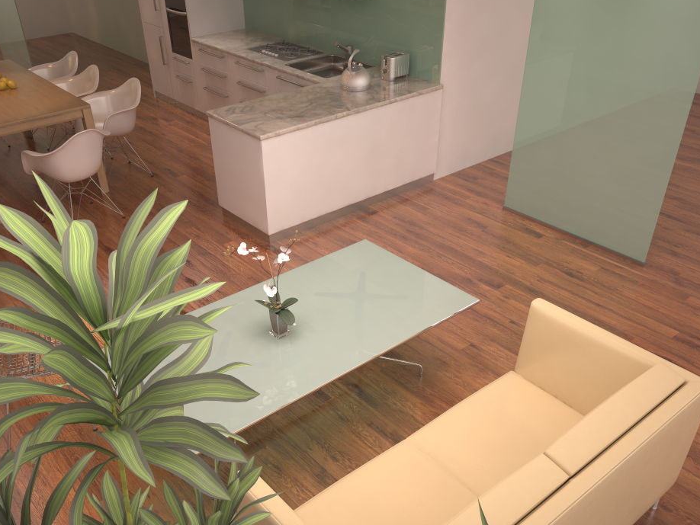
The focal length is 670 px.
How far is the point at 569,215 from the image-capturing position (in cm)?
550

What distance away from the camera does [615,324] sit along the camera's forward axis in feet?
14.7

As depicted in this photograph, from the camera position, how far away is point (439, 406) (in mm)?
3766

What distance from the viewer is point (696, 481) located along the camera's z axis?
10.8 feet

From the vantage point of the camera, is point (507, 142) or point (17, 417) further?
point (507, 142)

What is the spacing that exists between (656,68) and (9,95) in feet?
17.3

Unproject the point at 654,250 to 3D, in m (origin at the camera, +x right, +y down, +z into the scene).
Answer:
(2.37, -0.09, 5.35)

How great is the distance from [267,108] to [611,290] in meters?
2.96

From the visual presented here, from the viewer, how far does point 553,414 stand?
312 centimetres

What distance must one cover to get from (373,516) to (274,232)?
3157 mm

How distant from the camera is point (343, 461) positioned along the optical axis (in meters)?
3.40

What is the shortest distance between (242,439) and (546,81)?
4444mm

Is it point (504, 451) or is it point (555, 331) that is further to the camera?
point (555, 331)

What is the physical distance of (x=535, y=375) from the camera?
10.9ft

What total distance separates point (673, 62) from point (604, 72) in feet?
1.59

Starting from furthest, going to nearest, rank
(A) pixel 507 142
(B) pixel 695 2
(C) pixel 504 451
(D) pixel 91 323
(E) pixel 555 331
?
(A) pixel 507 142, (B) pixel 695 2, (E) pixel 555 331, (C) pixel 504 451, (D) pixel 91 323

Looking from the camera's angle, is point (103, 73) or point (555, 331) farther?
point (103, 73)

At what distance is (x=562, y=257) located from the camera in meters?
5.24

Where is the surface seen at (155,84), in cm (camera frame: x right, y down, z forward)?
(-245, -223, 871)

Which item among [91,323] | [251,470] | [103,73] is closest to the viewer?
[91,323]

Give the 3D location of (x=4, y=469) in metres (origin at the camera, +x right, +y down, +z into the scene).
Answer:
(-0.72, 0.43, 1.35)

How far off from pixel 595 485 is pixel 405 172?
4.23m

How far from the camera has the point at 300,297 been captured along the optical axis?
3719 mm
